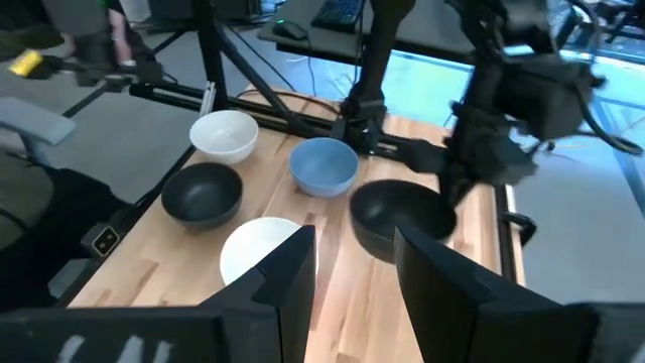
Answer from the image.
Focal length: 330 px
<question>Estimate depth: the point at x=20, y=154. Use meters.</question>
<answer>1.065</answer>
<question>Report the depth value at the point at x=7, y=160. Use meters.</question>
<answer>0.811</answer>
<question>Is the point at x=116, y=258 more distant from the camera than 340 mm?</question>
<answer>yes</answer>
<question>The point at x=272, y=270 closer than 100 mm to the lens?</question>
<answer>yes</answer>
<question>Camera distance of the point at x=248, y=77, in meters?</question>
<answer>0.778</answer>
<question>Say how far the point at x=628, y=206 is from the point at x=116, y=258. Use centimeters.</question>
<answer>267.6</answer>
